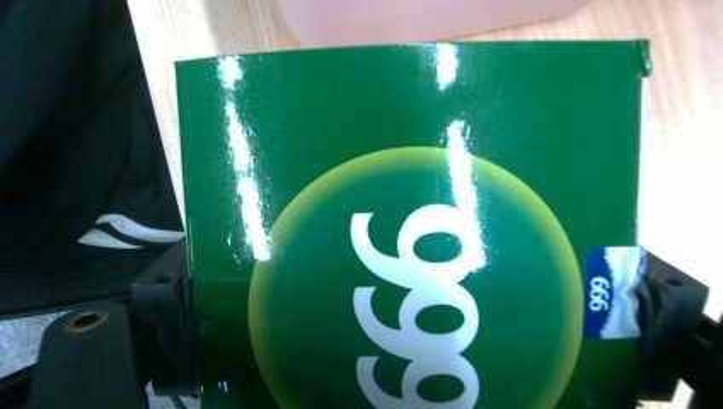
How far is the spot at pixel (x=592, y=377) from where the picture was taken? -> The spot at pixel (x=592, y=377) sits about 6.9 centimetres away.
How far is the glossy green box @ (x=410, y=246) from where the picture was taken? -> The glossy green box @ (x=410, y=246) sits about 6.4 centimetres away.
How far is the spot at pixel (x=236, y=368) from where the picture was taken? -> The spot at pixel (x=236, y=368) sits about 6.9 centimetres away.
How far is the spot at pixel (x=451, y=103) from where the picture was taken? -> The spot at pixel (x=451, y=103) sits about 6.1 centimetres away.
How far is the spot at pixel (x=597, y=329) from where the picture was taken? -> The spot at pixel (x=597, y=329) sits about 6.7 centimetres away.
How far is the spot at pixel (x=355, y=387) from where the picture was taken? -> The spot at pixel (x=355, y=387) sits about 6.7 centimetres away.
